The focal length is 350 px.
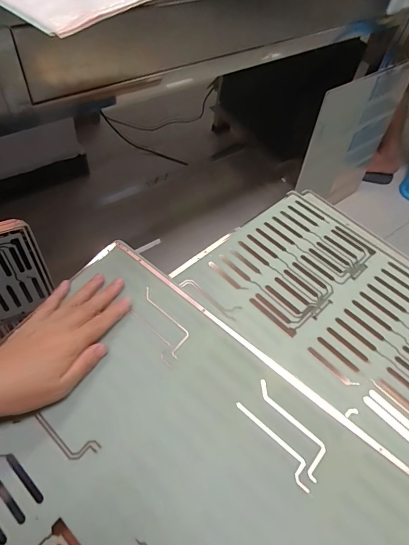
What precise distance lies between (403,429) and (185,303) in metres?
0.249

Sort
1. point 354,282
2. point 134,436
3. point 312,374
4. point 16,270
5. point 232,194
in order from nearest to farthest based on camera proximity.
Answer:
point 134,436 < point 312,374 < point 354,282 < point 16,270 < point 232,194

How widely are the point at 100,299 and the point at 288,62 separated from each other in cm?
135.9

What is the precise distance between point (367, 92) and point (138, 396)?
0.973 meters

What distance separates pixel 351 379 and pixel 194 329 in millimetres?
179

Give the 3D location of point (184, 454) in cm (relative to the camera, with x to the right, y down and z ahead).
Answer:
(-1.9, 16.2, 31.6)

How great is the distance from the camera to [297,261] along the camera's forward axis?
0.476 m

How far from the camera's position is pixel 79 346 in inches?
13.44

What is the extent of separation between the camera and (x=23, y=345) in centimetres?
33.3

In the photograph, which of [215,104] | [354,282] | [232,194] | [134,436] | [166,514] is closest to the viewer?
[166,514]

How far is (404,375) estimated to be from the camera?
1.292 feet

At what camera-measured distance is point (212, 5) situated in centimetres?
48.9

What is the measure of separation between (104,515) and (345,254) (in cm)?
40.9

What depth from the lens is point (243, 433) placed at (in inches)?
12.60

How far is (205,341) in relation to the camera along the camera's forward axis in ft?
1.190

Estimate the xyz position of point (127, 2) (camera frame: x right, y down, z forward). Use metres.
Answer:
(-0.080, -0.280, 0.350)

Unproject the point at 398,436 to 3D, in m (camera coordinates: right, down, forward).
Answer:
(0.188, 0.159, 0.350)

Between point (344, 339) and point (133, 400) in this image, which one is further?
point (344, 339)

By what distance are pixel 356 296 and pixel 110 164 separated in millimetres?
1118

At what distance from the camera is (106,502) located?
300 mm

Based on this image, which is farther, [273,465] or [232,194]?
[232,194]

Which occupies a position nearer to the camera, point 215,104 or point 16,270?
point 16,270

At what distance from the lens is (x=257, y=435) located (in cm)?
31.8
